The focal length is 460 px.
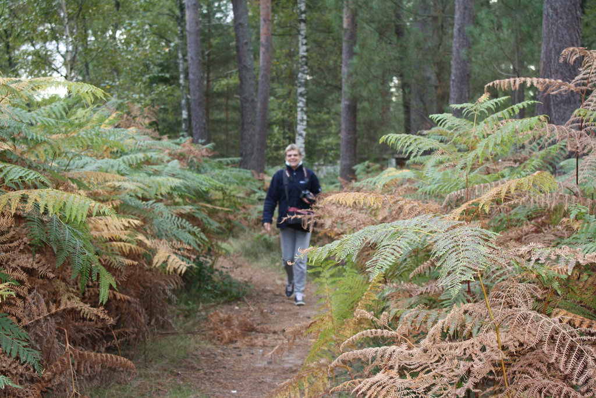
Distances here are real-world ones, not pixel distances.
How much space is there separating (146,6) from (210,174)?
943 centimetres

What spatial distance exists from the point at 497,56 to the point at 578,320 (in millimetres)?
7280

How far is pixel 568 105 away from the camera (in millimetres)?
5188

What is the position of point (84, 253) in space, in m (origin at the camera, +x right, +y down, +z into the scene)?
(-1.42, 0.36, 3.09)

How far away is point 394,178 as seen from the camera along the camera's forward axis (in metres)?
5.06

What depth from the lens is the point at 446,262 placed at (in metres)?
2.02

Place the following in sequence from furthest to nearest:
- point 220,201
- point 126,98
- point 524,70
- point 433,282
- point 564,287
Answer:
point 126,98, point 524,70, point 220,201, point 433,282, point 564,287

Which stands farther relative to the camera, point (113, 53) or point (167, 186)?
point (113, 53)

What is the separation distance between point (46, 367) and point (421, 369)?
2.26 metres

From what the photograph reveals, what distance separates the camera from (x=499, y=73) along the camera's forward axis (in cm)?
862

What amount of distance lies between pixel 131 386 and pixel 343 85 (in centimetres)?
1032

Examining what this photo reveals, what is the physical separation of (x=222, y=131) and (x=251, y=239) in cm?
1699

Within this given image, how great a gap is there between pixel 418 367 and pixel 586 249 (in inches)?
41.5

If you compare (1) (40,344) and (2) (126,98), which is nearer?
(1) (40,344)

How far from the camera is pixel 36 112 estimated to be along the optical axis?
345 centimetres

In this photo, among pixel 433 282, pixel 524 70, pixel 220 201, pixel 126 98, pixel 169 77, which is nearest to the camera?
pixel 433 282

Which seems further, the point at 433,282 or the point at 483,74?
the point at 483,74

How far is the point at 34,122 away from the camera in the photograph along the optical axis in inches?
125

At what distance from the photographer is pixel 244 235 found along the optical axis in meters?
10.9

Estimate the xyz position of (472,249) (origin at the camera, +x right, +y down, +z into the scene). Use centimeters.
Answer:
(78, 22, 206)

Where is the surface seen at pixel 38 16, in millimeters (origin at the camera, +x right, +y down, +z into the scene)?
(-5159, -3624, 9219)

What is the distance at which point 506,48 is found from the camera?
26.6 feet

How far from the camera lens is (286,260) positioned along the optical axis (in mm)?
6660
